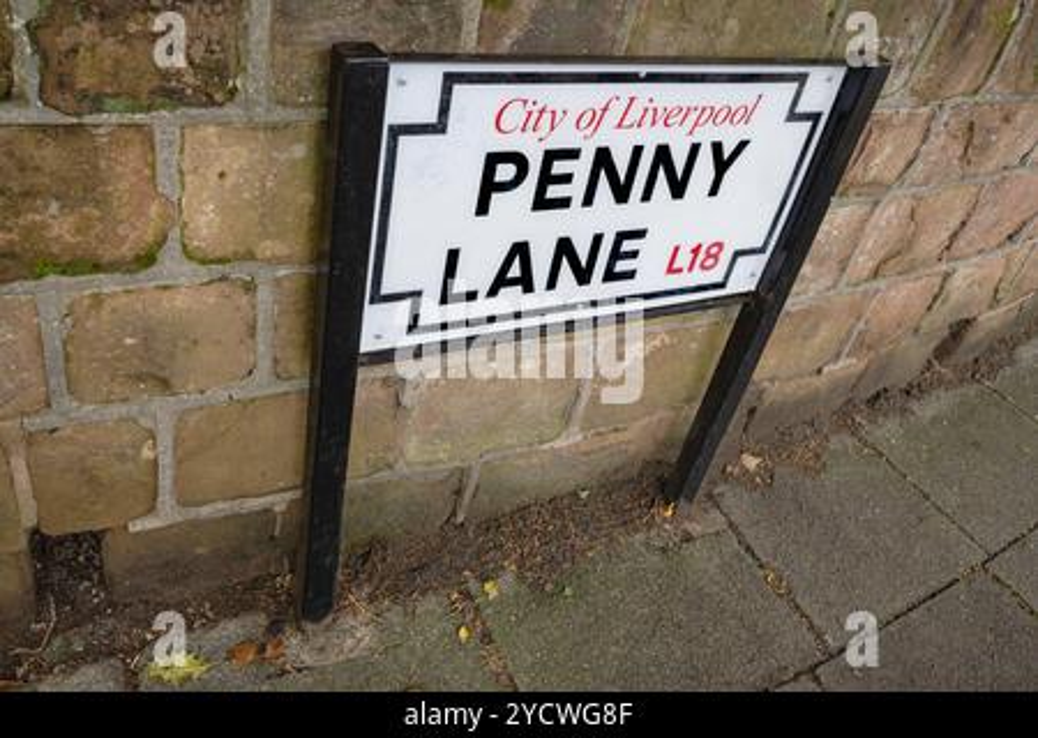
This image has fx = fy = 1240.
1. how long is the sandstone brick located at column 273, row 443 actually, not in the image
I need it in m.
0.368 meters, roughly.
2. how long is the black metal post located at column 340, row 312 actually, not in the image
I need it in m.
0.825 meters, roughly.
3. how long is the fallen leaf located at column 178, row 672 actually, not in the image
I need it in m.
0.110 meters, roughly.
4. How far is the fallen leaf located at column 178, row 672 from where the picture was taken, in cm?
Roughly 215.7 centimeters.
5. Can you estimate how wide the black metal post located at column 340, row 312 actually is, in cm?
Roughly 6.6 centimeters.
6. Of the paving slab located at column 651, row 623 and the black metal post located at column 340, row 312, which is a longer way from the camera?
The paving slab lies farther out.
